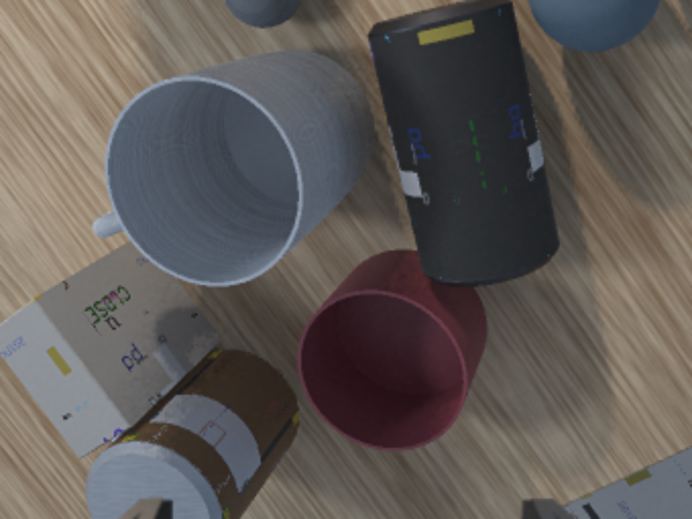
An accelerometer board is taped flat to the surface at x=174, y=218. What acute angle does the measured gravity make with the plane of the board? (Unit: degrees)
1°.
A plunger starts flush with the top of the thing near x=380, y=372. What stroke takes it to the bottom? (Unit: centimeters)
5 cm.
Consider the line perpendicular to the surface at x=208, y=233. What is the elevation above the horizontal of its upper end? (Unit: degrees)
1°.
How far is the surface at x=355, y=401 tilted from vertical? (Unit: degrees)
0°.
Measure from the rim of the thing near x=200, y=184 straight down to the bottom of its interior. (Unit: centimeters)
11 cm.
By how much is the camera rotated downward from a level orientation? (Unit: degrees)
63°.
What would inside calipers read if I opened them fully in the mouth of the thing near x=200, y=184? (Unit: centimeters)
9 cm.
